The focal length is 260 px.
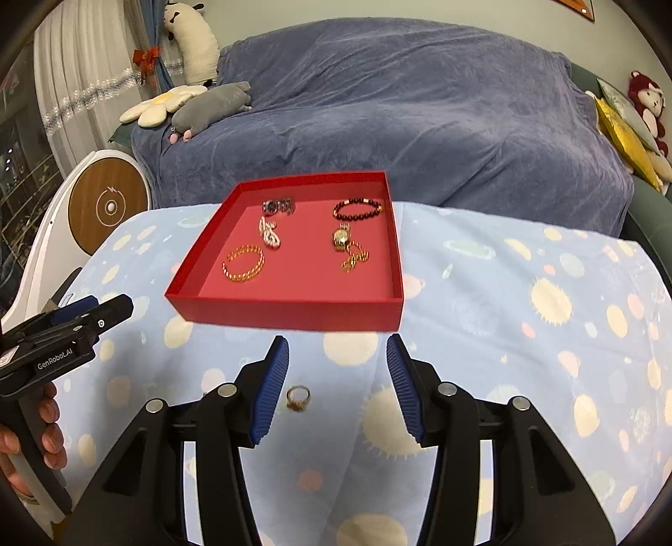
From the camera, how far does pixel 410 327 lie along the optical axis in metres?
0.237

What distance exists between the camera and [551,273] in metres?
0.255

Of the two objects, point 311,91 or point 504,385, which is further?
point 311,91

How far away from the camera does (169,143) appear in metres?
0.929

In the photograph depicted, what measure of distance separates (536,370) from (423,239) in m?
0.208

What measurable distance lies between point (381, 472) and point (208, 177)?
1087 mm

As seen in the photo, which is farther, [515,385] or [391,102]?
[391,102]

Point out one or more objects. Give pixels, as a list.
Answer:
- gold ring (298, 398)

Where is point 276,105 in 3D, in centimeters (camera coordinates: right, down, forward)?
(-28.2, -78.8, 101.2)

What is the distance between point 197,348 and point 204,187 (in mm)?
919

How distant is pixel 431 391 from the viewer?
7.5 centimetres

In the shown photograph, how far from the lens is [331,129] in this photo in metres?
0.745

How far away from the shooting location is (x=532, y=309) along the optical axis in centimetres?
22.5

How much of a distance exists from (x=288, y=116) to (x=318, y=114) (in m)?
0.130

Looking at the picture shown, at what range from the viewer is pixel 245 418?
0.066 meters

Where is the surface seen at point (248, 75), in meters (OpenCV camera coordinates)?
(-0.503, -1.124, 1.091)

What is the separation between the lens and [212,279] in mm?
308

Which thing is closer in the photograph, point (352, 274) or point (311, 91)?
point (352, 274)
